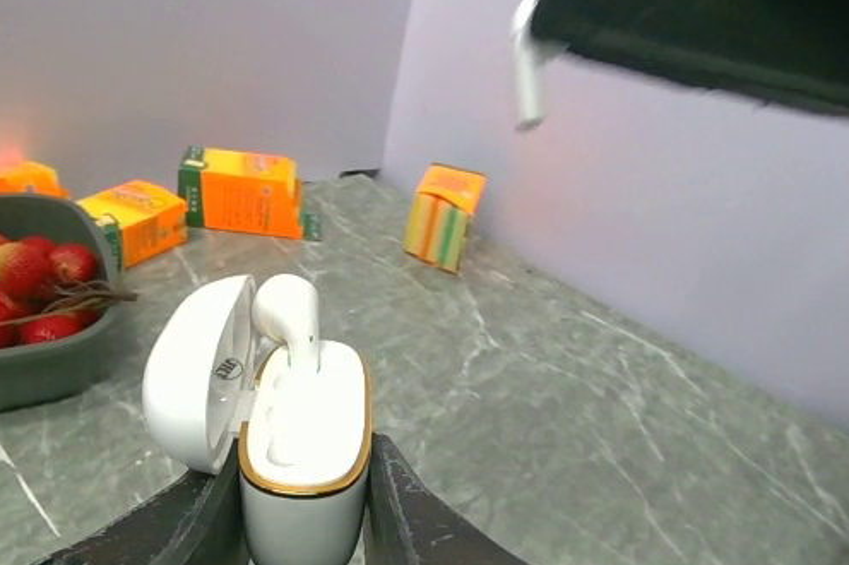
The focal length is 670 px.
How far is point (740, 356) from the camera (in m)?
0.692
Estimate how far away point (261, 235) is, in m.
0.757
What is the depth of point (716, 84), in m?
0.143
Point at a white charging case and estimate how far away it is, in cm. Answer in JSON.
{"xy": [202, 392], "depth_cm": 10.6}
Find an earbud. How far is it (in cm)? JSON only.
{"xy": [286, 302], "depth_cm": 13.9}
